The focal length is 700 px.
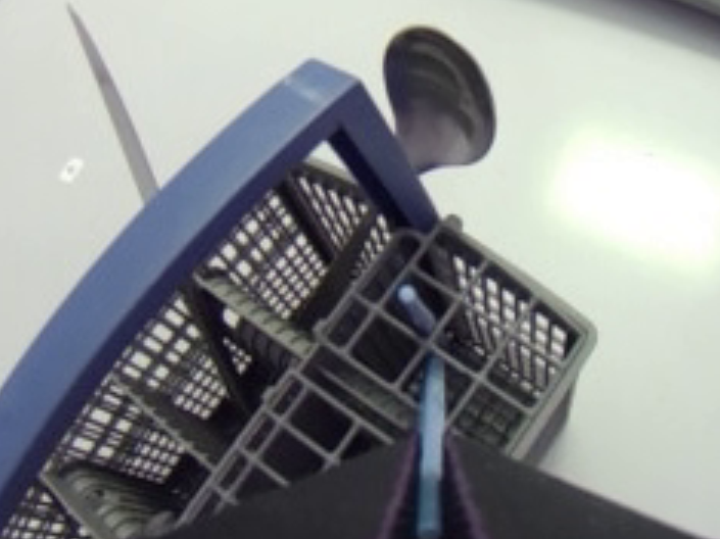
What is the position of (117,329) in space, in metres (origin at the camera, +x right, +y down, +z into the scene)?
(-0.047, 0.012, 0.130)

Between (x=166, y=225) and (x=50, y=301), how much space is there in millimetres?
320

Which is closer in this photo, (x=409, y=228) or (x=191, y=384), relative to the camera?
(x=409, y=228)

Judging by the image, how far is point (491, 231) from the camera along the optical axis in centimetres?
35.8

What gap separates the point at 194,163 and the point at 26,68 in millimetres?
476

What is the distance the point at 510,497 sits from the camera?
0.070 m

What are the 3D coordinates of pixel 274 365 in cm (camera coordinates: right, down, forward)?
(-3.3, 3.7, 26.6)

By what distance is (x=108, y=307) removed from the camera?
5.16 inches

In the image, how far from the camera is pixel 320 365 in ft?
0.704

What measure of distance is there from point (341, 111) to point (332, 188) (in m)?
0.103

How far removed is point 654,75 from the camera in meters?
0.374

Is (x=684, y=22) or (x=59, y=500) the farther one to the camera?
(x=684, y=22)

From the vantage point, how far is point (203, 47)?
47.0cm

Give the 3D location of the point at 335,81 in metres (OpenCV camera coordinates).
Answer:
(-0.006, -0.043, 0.154)

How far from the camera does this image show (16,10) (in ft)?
1.863

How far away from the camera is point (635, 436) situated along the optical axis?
29.8 cm

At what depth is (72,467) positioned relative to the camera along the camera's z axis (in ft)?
0.843

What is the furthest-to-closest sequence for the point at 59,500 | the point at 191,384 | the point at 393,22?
the point at 393,22 > the point at 191,384 > the point at 59,500

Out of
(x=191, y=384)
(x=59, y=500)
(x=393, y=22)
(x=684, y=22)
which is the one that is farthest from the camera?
(x=393, y=22)

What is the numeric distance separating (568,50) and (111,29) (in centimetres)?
35.1

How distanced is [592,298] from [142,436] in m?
0.222

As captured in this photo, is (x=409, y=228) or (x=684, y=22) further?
(x=684, y=22)

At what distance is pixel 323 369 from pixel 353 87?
3.72 inches
